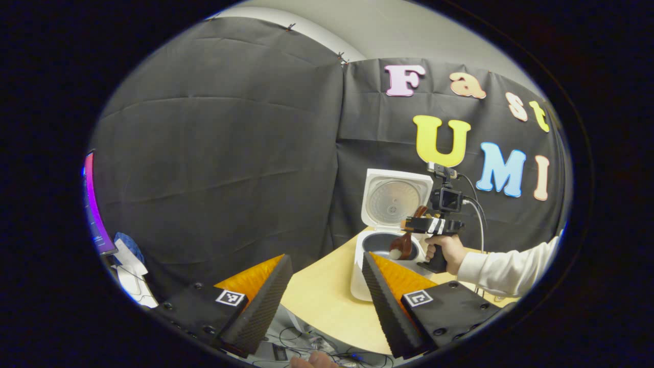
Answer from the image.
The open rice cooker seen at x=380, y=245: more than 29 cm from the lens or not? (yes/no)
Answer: yes
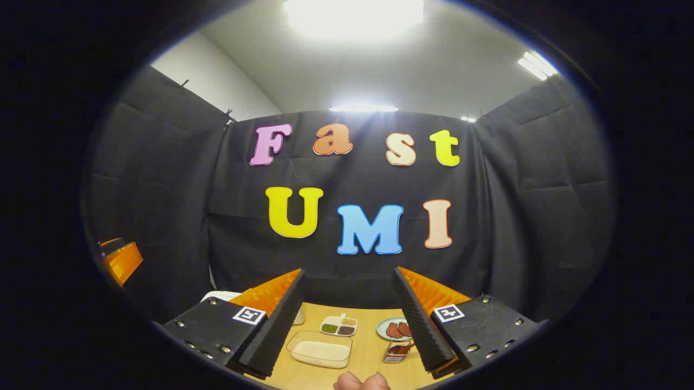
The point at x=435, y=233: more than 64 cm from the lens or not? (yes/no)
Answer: yes
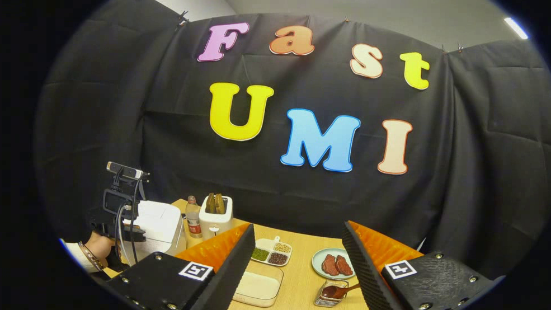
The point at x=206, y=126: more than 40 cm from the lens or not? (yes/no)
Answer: yes
